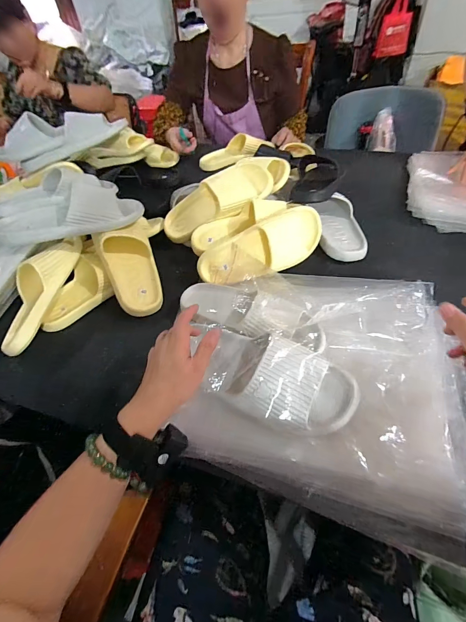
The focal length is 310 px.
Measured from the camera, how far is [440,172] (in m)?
0.819

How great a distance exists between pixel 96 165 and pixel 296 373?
84.6 cm

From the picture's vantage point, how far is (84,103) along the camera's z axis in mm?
1173

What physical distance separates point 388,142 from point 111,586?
1716mm

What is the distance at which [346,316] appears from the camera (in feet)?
1.642

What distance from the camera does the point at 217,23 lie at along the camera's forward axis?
936 millimetres

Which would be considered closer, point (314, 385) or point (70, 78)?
point (314, 385)

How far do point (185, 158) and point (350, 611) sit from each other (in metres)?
1.140

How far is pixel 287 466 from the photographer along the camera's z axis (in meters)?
0.404

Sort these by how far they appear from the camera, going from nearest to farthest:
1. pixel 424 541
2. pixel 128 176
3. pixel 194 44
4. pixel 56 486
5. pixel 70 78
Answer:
pixel 56 486, pixel 424 541, pixel 128 176, pixel 194 44, pixel 70 78

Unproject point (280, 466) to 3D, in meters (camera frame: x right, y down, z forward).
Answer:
(0.062, 0.206, 0.406)

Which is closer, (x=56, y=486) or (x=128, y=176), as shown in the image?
(x=56, y=486)

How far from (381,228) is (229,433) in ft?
1.917

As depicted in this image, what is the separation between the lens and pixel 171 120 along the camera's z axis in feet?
3.664

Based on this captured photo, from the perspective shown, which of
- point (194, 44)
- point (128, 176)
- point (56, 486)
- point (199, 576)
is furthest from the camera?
point (194, 44)

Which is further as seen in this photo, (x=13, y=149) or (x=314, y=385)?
(x=13, y=149)

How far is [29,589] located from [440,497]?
0.430 m

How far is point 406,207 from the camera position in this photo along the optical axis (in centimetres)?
73.3

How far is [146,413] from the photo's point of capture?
1.112ft

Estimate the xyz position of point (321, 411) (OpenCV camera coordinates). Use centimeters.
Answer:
(11.7, 13.3, 41.0)

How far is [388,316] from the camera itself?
494 mm

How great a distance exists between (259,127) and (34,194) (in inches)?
32.34

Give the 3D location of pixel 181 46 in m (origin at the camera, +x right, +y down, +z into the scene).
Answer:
(-0.176, -0.904, 1.051)
